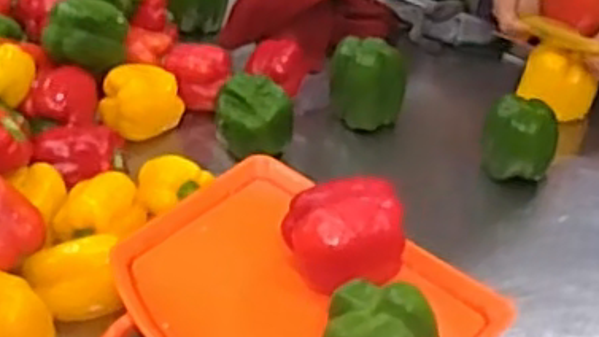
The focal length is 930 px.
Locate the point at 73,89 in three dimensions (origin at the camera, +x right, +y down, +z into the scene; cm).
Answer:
(-25.7, -9.0, 106.4)

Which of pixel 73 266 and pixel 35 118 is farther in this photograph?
pixel 35 118

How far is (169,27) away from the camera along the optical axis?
1.195m

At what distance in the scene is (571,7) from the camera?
1081 mm

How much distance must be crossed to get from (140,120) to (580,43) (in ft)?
1.719

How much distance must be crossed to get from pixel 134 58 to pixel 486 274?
19.25 inches

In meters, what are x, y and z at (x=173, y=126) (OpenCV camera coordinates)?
(-0.148, -0.050, 1.099)

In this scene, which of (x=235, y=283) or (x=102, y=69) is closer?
(x=235, y=283)

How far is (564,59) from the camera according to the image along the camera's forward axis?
43.44 inches

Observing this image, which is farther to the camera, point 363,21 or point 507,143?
point 363,21

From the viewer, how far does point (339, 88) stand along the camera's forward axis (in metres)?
1.081

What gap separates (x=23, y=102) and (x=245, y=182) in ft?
1.012

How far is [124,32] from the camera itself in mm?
1093

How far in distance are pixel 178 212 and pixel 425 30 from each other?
53.9 centimetres

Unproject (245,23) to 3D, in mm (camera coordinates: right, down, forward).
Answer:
(-71, -191, 1218)

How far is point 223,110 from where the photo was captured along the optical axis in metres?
1.049

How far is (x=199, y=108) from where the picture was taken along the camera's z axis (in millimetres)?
1110

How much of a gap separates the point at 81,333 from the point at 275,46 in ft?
1.478

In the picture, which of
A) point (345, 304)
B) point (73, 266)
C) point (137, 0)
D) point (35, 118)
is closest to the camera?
point (345, 304)

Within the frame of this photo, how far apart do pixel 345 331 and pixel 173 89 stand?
0.527 metres

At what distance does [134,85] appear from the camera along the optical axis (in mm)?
1054

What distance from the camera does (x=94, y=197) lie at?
2.990 feet

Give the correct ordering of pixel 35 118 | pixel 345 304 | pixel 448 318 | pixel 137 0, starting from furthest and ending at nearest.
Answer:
pixel 137 0
pixel 35 118
pixel 448 318
pixel 345 304
